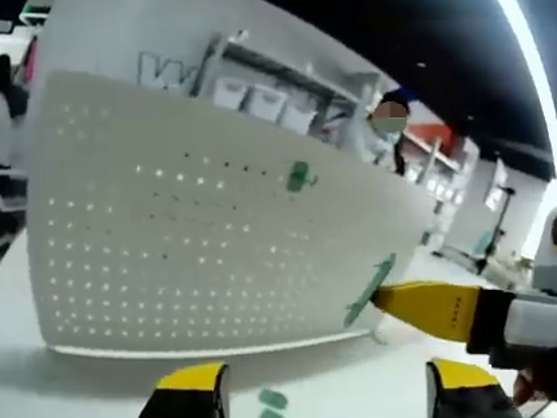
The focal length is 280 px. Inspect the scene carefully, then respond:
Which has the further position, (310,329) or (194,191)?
(310,329)

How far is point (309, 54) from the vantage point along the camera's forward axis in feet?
9.323

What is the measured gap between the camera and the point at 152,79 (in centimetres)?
228.3

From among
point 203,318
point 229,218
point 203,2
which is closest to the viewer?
point 229,218

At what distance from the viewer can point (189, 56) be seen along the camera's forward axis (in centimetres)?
235.5

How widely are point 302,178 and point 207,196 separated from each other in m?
0.133

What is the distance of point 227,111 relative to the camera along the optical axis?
12.41 inches

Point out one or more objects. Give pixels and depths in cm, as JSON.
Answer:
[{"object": "white pegboard", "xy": [201, 239], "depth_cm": 35.6}]

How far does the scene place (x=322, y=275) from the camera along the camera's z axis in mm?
480

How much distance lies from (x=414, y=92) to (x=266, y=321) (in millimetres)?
4177

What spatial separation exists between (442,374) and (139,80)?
2844mm

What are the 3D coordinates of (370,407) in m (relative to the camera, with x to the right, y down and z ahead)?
(0.145, 0.337, 0.377)

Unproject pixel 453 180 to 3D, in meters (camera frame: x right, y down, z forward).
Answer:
(2.942, -0.534, 4.170)

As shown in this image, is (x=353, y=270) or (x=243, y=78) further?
(x=243, y=78)

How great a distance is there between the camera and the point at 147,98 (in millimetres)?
270

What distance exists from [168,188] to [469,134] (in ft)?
17.453

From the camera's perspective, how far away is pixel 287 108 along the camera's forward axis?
2.321 m

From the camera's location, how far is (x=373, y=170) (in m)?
0.450
